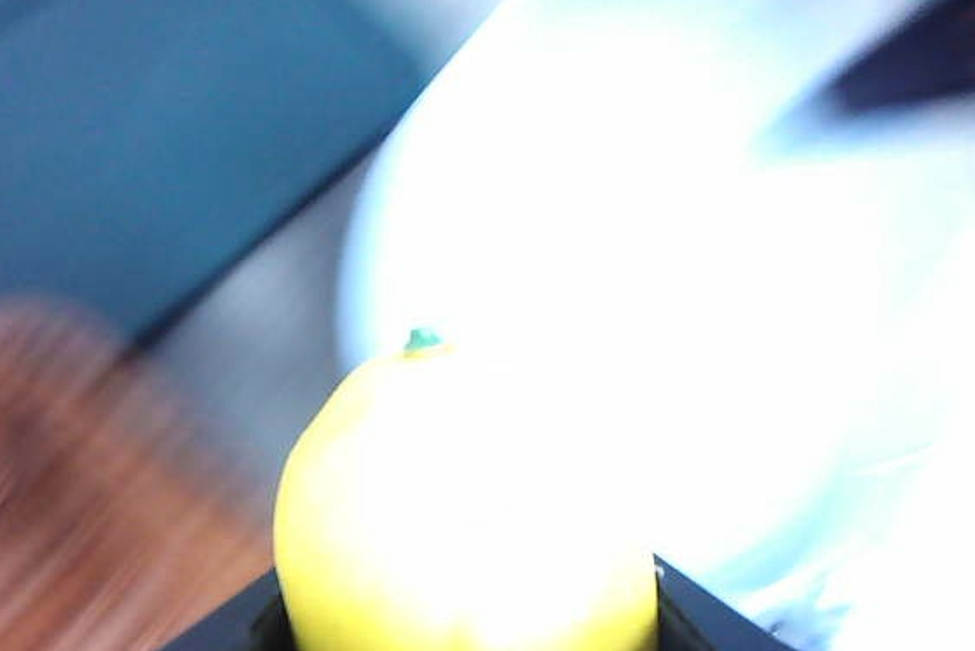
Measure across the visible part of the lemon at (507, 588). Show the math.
Physical span ≈ 5.2 cm
Edges: (281, 588), (656, 588)
Apparent span = 656 − 281 = 375 px
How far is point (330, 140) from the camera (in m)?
0.368
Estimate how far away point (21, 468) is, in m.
0.294
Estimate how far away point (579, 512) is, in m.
0.099
